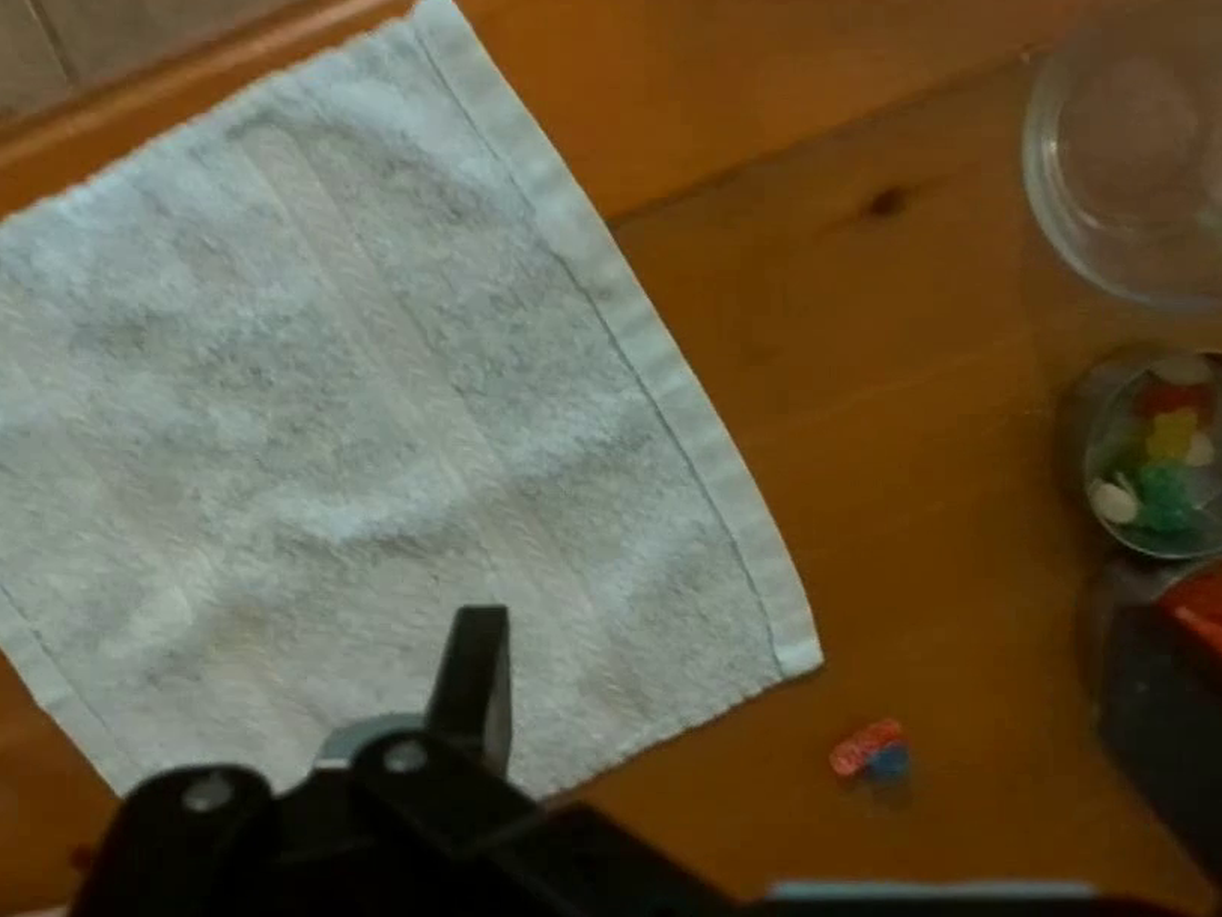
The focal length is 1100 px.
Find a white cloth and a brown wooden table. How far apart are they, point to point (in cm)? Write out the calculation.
White cloth: pixel (280, 407), depth ≈ 33.3 cm
Brown wooden table: pixel (838, 333), depth ≈ 33.4 cm
Offset across the image ≈ 17.0 cm
Depth offset = 33.4 - 33.3 = 0.1 cm
Straight-line distance = √(offset across the image² + depth offset²) = √(17.0² + 0.1²) = 17.0 cm
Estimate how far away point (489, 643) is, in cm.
14.3
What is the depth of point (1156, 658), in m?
0.144
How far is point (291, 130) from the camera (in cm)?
31.5
